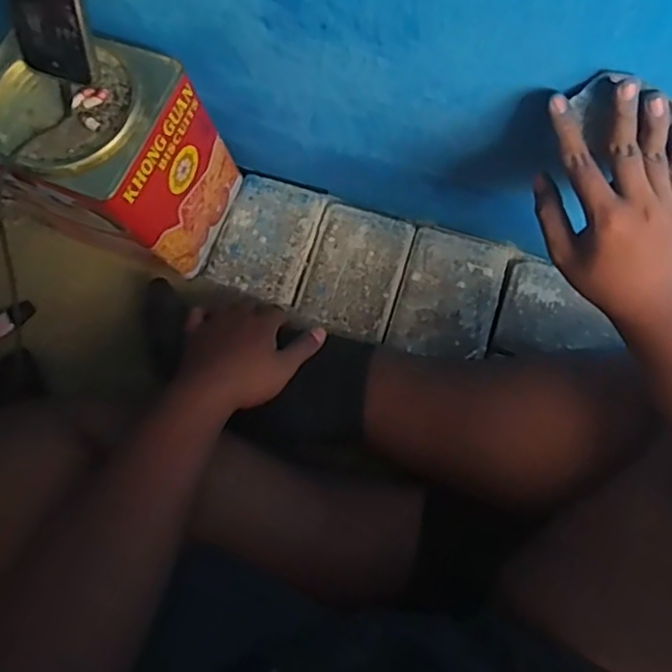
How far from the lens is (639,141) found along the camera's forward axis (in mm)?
410

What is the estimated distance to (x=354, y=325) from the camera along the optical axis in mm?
733

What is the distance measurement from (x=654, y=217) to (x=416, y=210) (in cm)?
33.9

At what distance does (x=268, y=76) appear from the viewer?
0.55 m

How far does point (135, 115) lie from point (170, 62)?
5.7 centimetres

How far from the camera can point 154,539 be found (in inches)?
20.14

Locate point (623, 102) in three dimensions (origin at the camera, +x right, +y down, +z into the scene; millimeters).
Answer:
(184, -149, 385)

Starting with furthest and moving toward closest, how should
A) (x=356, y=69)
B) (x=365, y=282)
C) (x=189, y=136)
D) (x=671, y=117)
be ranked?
1. (x=365, y=282)
2. (x=189, y=136)
3. (x=356, y=69)
4. (x=671, y=117)

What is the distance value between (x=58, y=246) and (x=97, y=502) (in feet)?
1.23

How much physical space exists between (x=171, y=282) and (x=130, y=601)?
0.32m

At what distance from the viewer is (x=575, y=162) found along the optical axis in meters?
0.43

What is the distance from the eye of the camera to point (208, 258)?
0.77 metres

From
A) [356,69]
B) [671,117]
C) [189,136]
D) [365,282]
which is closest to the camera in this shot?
[671,117]

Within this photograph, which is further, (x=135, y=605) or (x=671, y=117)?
(x=135, y=605)

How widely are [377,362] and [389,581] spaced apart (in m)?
0.19

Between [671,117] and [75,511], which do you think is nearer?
[671,117]

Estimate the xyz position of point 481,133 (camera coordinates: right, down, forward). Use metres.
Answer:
(0.123, -0.172, 0.521)

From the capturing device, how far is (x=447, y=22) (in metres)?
0.39

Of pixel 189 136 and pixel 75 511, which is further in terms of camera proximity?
pixel 189 136

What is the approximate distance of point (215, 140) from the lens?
660mm

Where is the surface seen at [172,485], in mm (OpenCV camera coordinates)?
(-118, 101, 529)

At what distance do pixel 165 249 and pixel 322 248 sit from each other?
17.5 centimetres

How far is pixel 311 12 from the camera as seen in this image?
0.43 m
